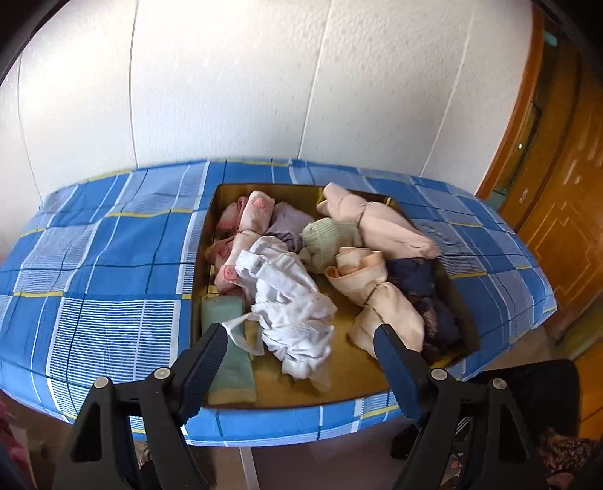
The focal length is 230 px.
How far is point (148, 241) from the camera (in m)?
0.304
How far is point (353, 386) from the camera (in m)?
0.222
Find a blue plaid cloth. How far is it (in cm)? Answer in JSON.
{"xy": [106, 264], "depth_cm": 26.0}
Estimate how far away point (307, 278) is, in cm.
22.6
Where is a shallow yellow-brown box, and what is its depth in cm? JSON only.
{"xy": [205, 241], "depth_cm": 28.4}
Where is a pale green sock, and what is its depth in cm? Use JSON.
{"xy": [326, 234], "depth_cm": 27.6}
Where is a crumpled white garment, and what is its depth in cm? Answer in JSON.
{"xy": [290, 313], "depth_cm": 20.7}
